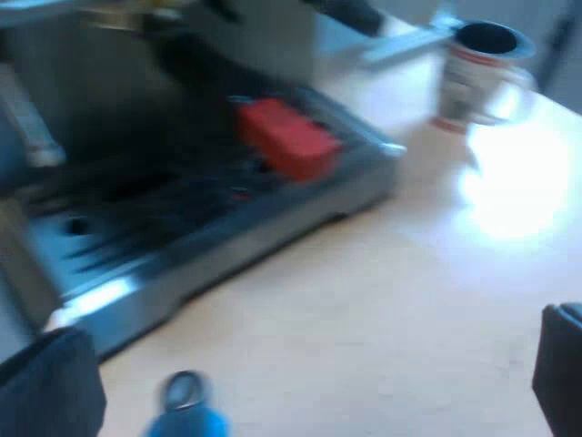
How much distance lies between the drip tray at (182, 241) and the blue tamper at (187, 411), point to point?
They're about 13.5 cm apart.
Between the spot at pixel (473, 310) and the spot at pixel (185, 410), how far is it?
Best guess: 24.4 cm.
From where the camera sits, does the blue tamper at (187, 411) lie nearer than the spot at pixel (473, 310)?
Yep
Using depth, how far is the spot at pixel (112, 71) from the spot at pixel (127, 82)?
Best guess: 1.7 cm.
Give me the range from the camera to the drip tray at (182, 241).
37.5 cm, roughly.
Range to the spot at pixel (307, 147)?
23.6 cm, roughly.
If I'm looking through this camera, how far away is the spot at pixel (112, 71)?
Depth: 39.5 cm.
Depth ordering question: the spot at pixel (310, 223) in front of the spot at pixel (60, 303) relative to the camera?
Nope
